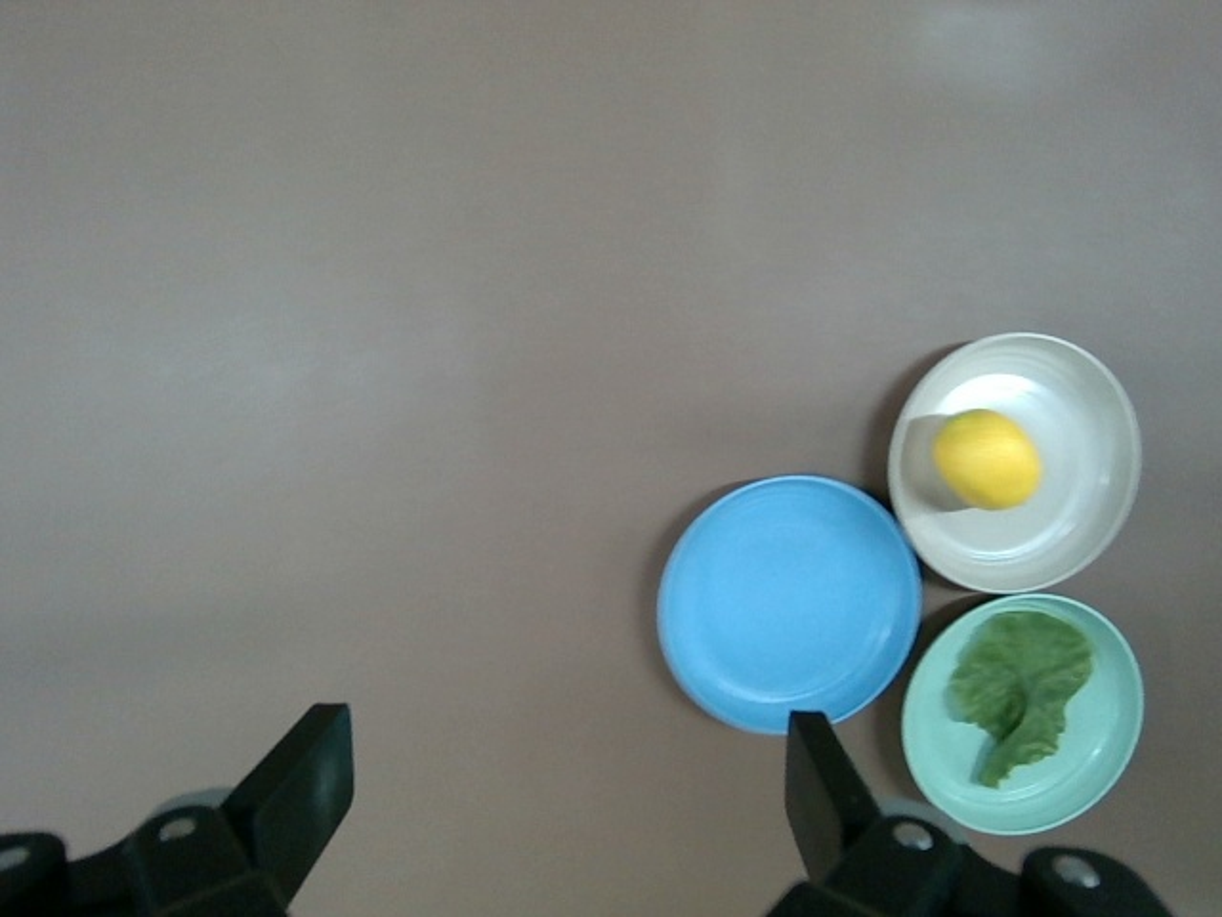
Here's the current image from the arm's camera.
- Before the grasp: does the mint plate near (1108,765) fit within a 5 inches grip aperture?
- No.
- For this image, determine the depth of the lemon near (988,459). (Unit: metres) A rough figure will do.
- 0.50 metres or so.
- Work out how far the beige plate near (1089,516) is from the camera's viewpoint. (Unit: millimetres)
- That's 560 millimetres.
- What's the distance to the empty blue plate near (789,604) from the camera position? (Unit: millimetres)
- 562 millimetres from the camera.
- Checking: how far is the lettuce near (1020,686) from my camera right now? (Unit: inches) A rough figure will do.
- Close to 23 inches.
